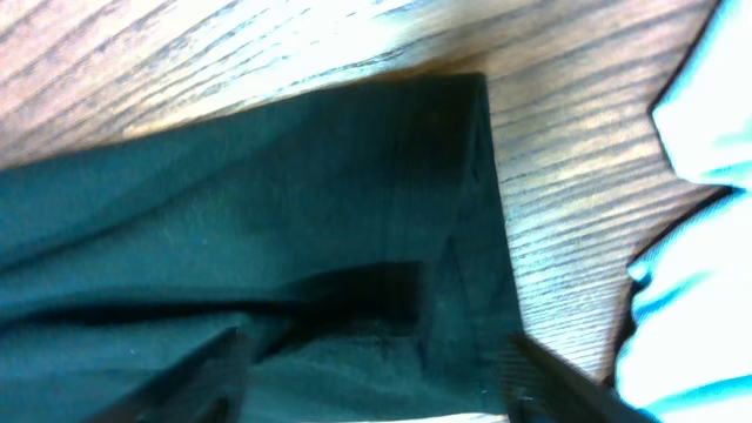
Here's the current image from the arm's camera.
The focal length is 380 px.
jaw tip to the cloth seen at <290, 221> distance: 5.6 centimeters
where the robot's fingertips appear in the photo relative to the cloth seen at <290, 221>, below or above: below
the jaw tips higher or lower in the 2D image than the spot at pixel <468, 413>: higher
